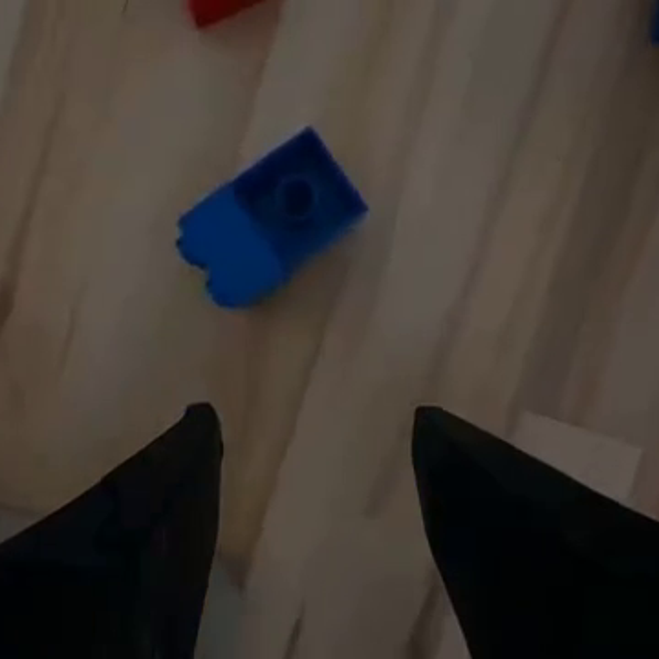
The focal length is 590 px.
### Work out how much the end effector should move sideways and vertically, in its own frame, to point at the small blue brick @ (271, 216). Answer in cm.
left: 1.0, then up: 2.7

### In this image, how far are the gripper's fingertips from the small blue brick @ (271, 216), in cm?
9.1

